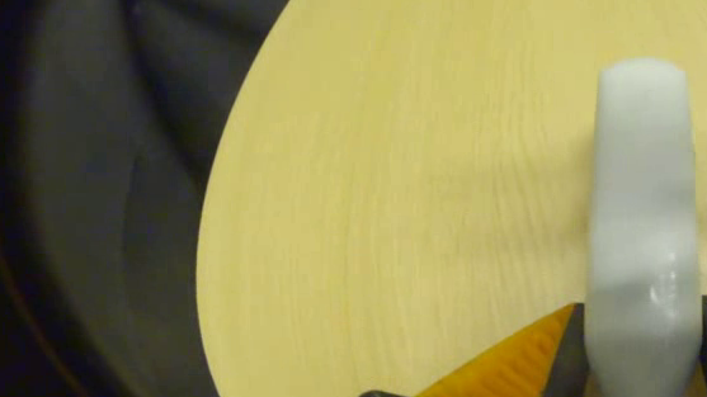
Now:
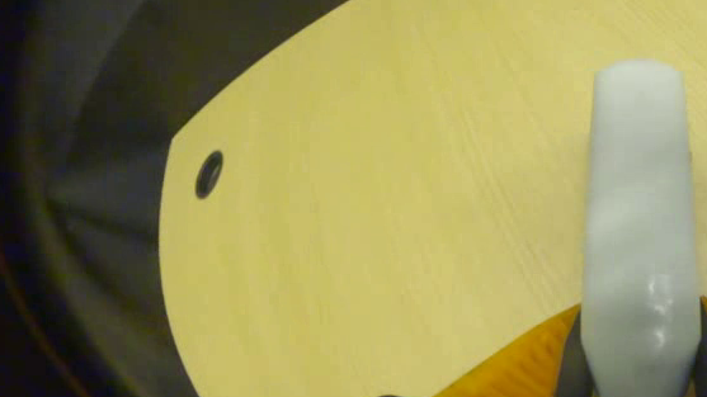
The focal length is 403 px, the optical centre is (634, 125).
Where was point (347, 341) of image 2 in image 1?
[522, 42]
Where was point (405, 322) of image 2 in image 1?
[593, 32]
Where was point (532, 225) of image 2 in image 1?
out of view
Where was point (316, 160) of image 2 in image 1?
out of view
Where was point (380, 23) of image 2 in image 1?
out of view
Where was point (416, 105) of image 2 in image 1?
out of view
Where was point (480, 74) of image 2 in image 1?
out of view
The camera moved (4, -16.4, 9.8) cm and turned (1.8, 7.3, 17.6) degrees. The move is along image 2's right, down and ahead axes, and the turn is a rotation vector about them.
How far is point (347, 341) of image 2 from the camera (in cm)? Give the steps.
Same point in image 1: (522, 42)
Lens distortion: too large to triangulate
Depth ~ 15.2 cm
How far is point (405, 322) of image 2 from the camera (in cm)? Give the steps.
Same point in image 1: (593, 32)
Lens distortion: too large to triangulate
Depth ~ 16.3 cm
